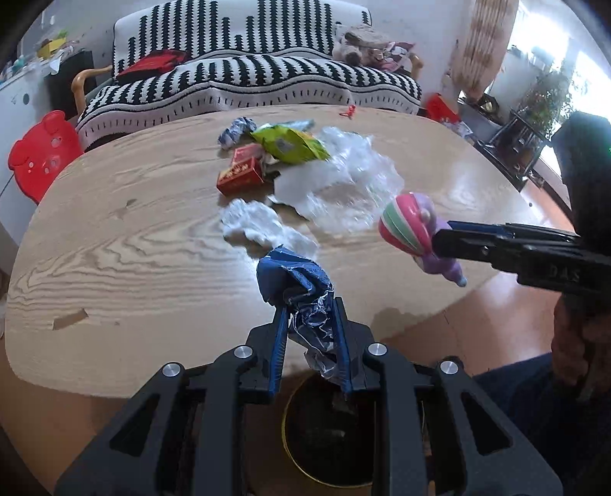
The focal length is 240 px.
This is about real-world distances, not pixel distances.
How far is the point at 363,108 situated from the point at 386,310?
57.1 centimetres

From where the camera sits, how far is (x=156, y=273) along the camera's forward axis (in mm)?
210

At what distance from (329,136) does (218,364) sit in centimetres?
30.4

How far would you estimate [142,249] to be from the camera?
22.5cm

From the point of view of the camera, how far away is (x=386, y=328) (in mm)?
206

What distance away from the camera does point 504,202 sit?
0.395 meters

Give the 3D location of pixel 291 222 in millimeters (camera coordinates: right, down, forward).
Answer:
(-17, -30, 273)

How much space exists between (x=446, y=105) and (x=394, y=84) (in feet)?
4.346

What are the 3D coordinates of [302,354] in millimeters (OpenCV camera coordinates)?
(-3, 90, 185)

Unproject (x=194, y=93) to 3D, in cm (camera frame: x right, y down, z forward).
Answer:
(-40.5, -56.4, 65.6)

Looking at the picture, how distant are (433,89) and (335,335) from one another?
2.580 metres

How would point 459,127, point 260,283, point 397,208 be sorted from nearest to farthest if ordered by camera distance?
point 260,283 < point 397,208 < point 459,127

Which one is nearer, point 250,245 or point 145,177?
point 250,245

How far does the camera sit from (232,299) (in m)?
0.207

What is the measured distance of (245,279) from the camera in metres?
0.222

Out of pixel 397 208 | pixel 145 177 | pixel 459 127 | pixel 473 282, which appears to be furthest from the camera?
pixel 459 127

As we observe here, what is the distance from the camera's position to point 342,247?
25.8 centimetres

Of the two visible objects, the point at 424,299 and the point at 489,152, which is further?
the point at 489,152

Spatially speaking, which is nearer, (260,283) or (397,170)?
(260,283)

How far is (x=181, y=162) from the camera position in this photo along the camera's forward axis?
1.070 feet

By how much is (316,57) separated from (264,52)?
31.1cm

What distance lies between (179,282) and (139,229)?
0.337 ft

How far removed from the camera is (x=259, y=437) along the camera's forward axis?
0.141 meters
